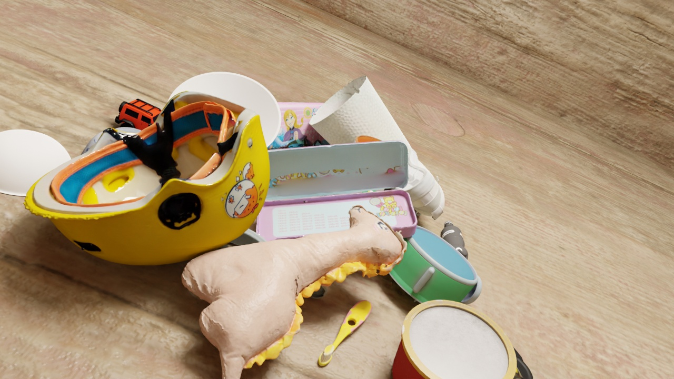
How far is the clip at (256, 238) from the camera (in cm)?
58.2
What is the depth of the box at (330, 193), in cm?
65.1
